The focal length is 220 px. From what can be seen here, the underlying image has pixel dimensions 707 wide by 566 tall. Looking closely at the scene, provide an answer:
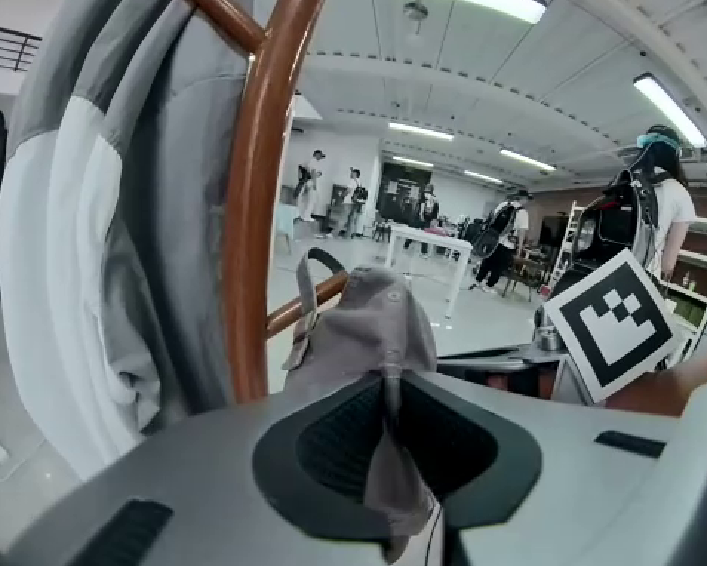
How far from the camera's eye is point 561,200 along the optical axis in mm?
3485

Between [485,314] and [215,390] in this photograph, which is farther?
[485,314]

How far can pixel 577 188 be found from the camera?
10.148 feet

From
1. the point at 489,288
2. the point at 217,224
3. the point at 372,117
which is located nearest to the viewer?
the point at 217,224

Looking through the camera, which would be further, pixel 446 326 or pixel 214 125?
pixel 446 326

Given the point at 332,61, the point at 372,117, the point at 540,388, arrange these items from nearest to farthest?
1. the point at 540,388
2. the point at 332,61
3. the point at 372,117

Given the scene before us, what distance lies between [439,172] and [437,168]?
0.351 ft

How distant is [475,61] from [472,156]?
2564 mm

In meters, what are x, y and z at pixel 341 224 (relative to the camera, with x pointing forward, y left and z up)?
(5.011, 0.286, 1.328)

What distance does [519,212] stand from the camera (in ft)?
8.79

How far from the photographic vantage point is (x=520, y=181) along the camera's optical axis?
156.08 inches

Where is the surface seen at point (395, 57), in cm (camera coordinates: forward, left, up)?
(198.4, -43.1, 283.3)

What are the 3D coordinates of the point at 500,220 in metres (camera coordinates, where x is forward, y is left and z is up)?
(2.854, -2.199, 0.927)

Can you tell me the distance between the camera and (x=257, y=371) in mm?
186

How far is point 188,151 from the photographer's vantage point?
0.11 m

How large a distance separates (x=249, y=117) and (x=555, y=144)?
4927mm

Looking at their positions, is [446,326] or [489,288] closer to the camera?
[446,326]

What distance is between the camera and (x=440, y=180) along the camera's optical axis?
14.584 ft

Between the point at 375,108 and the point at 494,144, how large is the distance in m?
2.57

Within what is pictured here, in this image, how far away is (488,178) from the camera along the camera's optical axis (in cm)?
412.3

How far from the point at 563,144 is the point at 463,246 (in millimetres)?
3223

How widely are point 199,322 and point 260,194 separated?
105 mm

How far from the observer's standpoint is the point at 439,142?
3.93 meters
